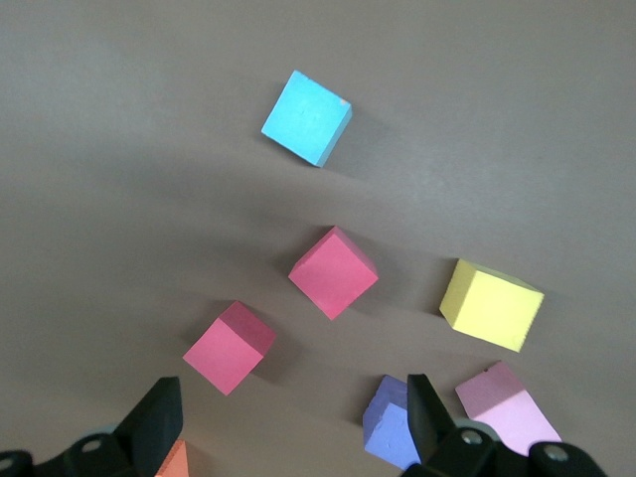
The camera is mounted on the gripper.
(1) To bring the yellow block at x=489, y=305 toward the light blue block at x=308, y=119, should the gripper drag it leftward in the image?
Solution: yes
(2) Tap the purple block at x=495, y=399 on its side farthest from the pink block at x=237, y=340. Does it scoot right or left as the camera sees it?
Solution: left
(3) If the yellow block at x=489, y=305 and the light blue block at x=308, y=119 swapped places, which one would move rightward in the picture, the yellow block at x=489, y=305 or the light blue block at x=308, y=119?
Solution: the light blue block
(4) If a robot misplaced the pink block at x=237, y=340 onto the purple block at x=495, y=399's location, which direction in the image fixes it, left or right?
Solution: left
